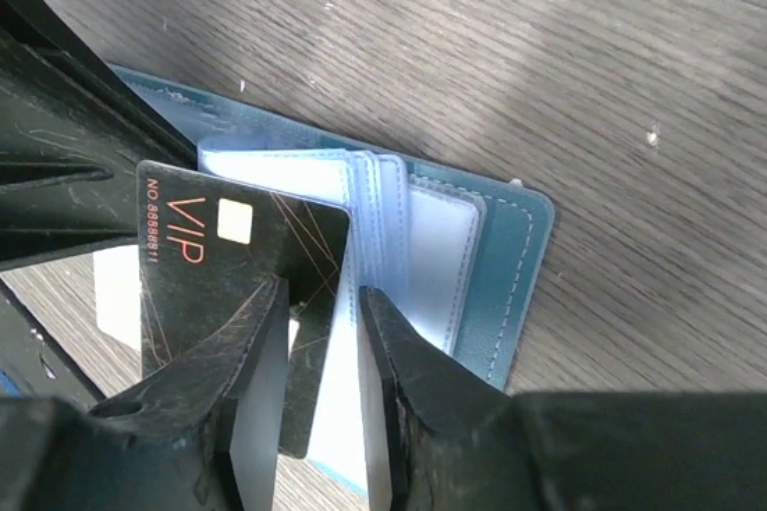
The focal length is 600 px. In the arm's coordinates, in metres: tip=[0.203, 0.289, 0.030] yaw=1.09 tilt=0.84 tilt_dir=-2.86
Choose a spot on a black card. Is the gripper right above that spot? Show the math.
Black card: at (223, 262)
Spot straight below the gripper: (322, 294)
Offset right in the picture ≈ -0.025 m
Offset up in the picture ≈ 0.006 m
Picture right, in the arm's axes = (cos(yaw), sin(yaw)) = (cos(1.09), sin(1.09)) = (0.462, 0.887)
Picture up, in the arm's axes = (-sin(yaw), cos(yaw)) = (-0.887, 0.462)
Move = offset right · picture right + offset up · picture up = -0.025 · (0.462, 0.887) + 0.006 · (-0.887, 0.462) = (-0.017, -0.019) m
Goal = tip + move = (0.203, 0.289) + (-0.017, -0.019) = (0.186, 0.270) m
Length of the move = √((-0.017)² + (-0.019)²) = 0.025 m
Lined up (within 0.02 m)? 0.025 ≥ 0.02, so no
